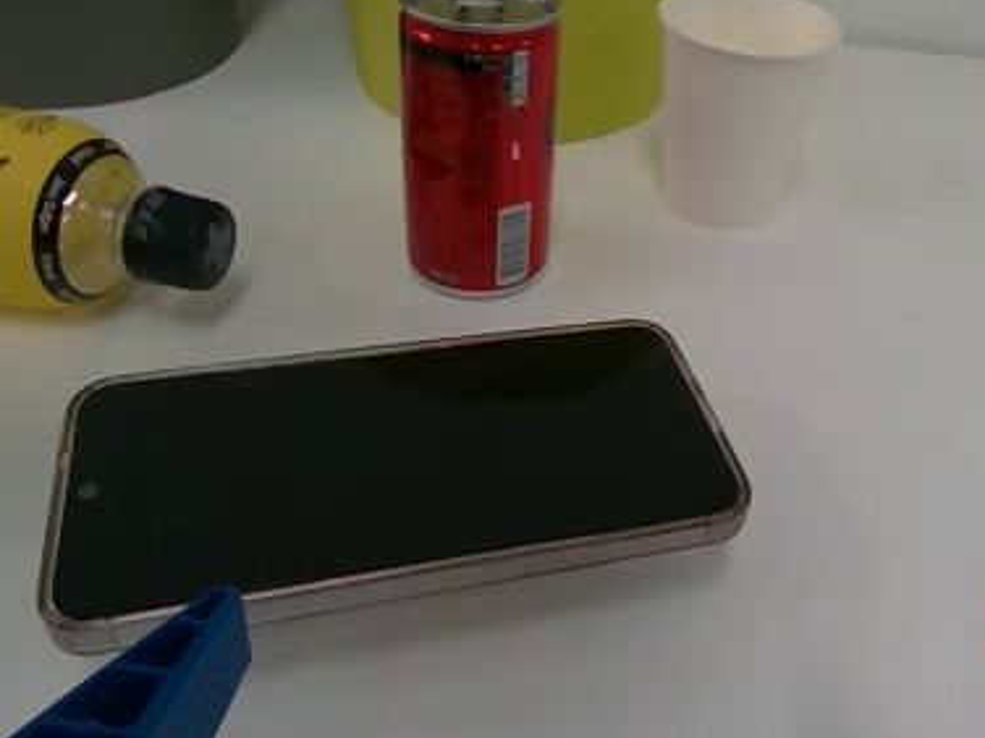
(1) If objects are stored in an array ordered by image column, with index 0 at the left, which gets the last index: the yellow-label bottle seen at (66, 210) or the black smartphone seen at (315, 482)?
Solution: The black smartphone
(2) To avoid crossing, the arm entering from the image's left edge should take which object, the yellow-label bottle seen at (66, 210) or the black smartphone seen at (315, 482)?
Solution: The yellow-label bottle
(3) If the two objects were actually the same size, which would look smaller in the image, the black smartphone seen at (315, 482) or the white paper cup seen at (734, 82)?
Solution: The white paper cup
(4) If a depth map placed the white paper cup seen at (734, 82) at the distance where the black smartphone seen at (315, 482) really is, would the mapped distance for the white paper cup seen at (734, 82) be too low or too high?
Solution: Too low
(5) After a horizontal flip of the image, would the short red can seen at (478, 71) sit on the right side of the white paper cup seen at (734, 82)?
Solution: Yes
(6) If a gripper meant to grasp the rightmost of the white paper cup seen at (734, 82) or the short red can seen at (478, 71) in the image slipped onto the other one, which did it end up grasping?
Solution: The short red can
